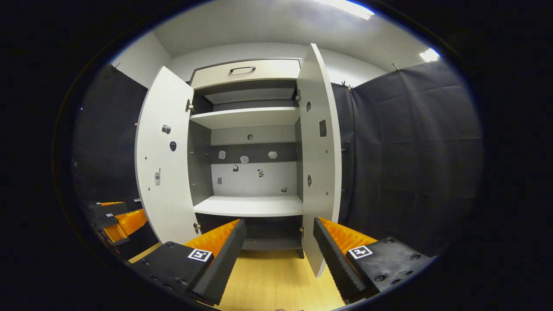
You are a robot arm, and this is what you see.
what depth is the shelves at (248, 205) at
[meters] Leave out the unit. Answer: 0.59
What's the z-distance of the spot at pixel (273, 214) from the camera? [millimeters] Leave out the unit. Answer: 501
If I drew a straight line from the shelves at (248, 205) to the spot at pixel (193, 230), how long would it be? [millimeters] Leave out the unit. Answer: 298
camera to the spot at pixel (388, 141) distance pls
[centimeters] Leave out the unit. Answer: 75
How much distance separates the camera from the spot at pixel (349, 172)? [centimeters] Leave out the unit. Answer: 103
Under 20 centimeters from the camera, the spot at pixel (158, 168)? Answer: No
